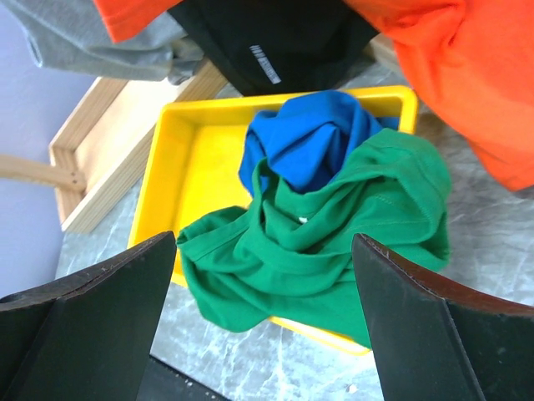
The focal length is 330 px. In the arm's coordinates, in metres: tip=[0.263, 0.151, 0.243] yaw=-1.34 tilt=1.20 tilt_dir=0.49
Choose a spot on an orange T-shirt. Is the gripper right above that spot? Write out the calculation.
Orange T-shirt: at (464, 50)
Going straight down, the gripper lands at: (398, 261)
Offset right in the picture ≈ 0.087 m
Offset up in the picture ≈ 0.180 m
Picture right, in the arm's axes = (cos(yaw), sin(yaw)) = (cos(-1.34), sin(-1.34)) = (0.229, -0.973)
Picture up, in the arm's axes = (-sin(yaw), cos(yaw)) = (0.973, 0.229)
Move = offset right × picture right + offset up × picture up = 0.087 × (0.229, -0.973) + 0.180 × (0.973, 0.229) = (0.195, -0.043) m
Target = tip + move = (0.263, 0.151) + (0.195, -0.043) = (0.458, 0.108) m
Length of the move = √(0.195² + (-0.043)²) = 0.200 m
Lined up (within 0.02 m)? 0.200 ≥ 0.02, so no
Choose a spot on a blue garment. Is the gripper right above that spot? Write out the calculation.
Blue garment: at (306, 139)
Going straight down, the gripper lands at: (398, 261)
Offset right in the picture ≈ -0.054 m
Offset up in the picture ≈ 0.115 m
Picture right, in the arm's axes = (cos(yaw), sin(yaw)) = (cos(-1.34), sin(-1.34)) = (0.229, -0.973)
Picture up, in the arm's axes = (-sin(yaw), cos(yaw)) = (0.973, 0.229)
Move = offset right × picture right + offset up × picture up = -0.054 × (0.229, -0.973) + 0.115 × (0.973, 0.229) = (0.100, 0.079) m
Target = tip + move = (0.263, 0.151) + (0.100, 0.079) = (0.363, 0.230) m
Length of the move = √(0.100² + 0.079²) = 0.127 m
Lined up (within 0.02 m)? 0.127 ≥ 0.02, so no
